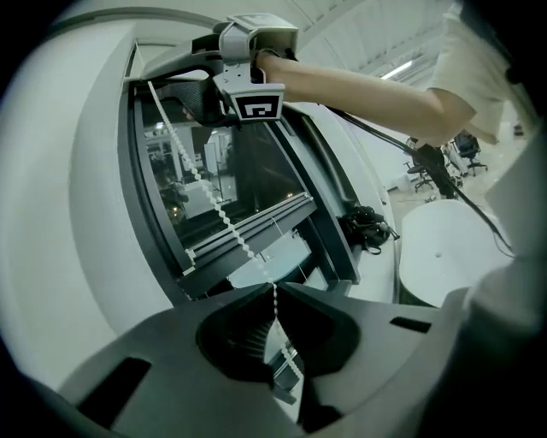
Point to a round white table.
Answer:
(444, 265)

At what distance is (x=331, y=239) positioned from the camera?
716 mm

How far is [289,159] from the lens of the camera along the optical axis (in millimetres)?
644

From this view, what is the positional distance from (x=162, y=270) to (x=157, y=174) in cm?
27.8

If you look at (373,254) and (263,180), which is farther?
(373,254)

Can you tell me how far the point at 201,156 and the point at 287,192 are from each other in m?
0.398

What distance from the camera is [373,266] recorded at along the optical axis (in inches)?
30.31

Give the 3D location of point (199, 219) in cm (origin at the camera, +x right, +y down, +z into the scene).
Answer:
(-21.8, 0.2, 35.1)

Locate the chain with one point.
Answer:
[197, 177]

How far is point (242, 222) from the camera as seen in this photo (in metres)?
0.426

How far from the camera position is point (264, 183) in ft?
1.762

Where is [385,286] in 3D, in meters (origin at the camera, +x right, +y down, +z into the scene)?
(0.688, 0.412, 0.580)

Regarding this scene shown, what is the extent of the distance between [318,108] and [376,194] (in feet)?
3.352

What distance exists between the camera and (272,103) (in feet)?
0.355

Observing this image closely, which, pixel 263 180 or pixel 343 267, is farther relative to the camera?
pixel 343 267

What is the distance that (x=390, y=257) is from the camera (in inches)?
29.07

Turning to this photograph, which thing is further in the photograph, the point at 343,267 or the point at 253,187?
the point at 343,267

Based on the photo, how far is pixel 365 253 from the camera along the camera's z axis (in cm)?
92.7

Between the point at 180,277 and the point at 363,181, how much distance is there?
4.746 feet
